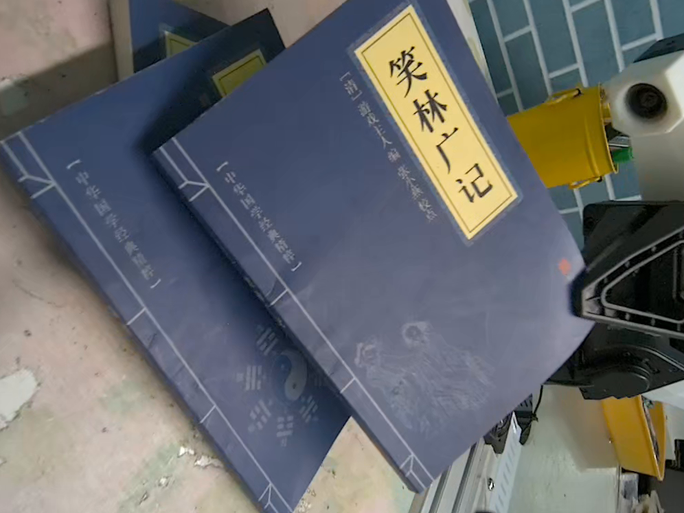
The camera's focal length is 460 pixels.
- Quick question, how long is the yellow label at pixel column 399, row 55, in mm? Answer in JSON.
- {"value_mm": 91}
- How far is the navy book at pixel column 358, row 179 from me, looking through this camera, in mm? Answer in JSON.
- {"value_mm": 189}
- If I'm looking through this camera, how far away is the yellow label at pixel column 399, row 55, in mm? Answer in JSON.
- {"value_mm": 191}
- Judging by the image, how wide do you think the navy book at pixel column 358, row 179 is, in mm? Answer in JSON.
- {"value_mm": 182}
